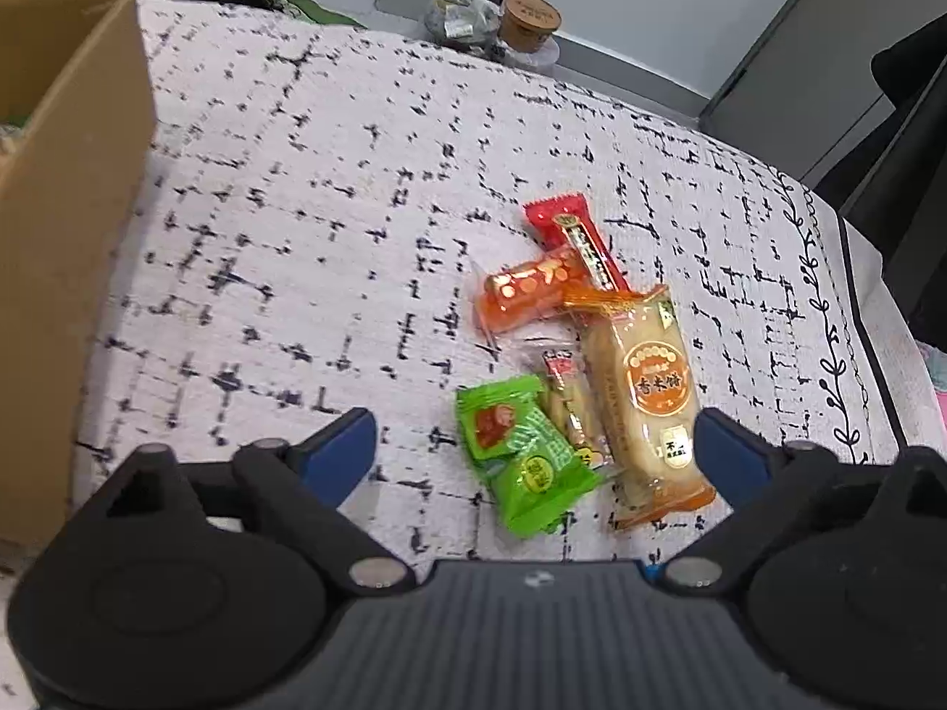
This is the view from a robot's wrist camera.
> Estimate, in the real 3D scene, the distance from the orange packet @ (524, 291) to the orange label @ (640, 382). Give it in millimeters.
About 60mm.
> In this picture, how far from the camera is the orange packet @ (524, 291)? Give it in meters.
The camera is 0.221m from the orange packet @ (524, 291).
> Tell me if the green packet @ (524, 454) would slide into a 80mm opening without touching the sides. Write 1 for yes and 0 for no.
1
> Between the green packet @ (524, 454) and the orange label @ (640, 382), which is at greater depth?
the orange label
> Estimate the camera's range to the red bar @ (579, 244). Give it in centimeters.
I'd say 25.9cm.
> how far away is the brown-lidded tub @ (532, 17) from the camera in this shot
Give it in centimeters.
Somewhere near 108.7cm.
